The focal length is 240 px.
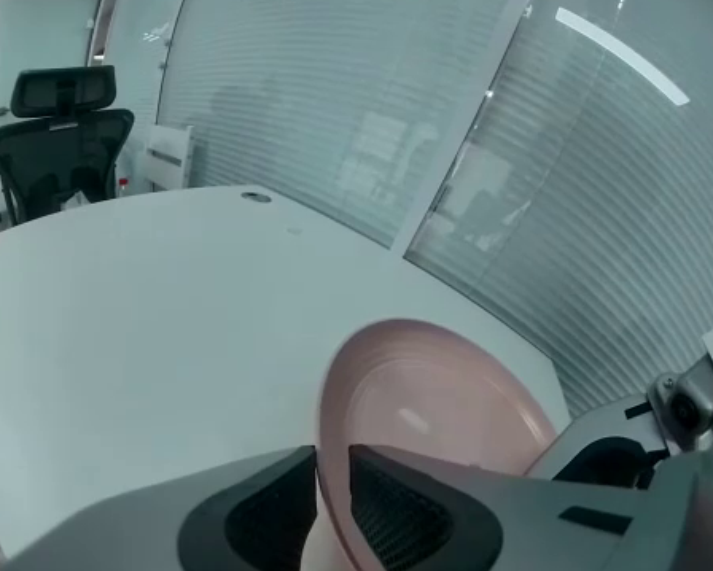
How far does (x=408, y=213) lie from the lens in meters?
0.472

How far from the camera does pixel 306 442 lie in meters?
0.128

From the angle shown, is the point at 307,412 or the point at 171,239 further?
the point at 171,239

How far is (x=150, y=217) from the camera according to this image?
27.5cm

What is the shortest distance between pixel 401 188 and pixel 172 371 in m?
0.472

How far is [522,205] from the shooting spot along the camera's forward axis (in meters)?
0.388

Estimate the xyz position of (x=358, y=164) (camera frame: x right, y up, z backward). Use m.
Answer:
(0.008, 0.253, -0.491)

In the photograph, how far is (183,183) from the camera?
2.280ft

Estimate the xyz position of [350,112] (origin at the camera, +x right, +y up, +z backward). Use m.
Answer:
(-0.005, 0.363, -0.463)

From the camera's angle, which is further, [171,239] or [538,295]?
[538,295]

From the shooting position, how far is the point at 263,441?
11.7 cm

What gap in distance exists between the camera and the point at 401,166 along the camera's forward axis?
1.498ft

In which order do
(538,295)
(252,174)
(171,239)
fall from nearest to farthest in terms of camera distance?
(171,239) < (538,295) < (252,174)

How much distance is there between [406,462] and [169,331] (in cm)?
18.3

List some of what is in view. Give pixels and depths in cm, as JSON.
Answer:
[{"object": "white worktop", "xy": [140, 341], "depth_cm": 13.1}]

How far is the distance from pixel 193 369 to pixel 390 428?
144 mm

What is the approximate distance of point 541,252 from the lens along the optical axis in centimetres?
39.2

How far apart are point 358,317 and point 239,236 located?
8.02 inches
